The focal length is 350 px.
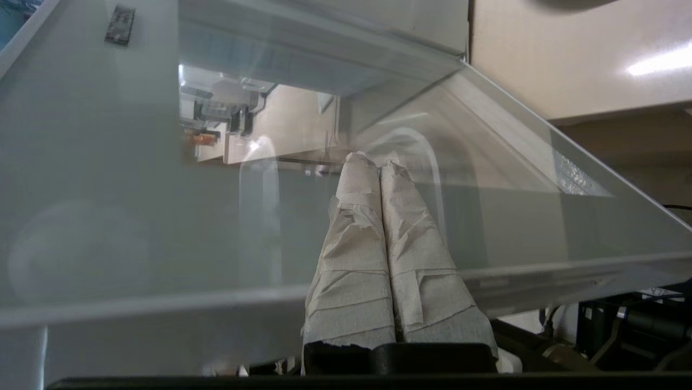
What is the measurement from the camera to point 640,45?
35.0 centimetres

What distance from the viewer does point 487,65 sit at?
1.708 feet

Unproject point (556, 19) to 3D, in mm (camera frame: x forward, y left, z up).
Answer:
(430, -254, 216)

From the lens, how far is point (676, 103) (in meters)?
0.326

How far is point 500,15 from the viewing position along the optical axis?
19.82 inches

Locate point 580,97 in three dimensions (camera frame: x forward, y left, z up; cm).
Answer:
(40.0, -26.4, 11.3)

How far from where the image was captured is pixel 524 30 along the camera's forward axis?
46.9cm

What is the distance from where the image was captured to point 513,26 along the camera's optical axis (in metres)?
0.484

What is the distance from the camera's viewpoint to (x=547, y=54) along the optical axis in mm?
439

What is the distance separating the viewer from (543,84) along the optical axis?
1.448 feet

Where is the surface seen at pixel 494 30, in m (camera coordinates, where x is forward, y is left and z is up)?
(0.514, -0.213, 0.242)

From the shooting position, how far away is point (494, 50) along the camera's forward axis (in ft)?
1.676
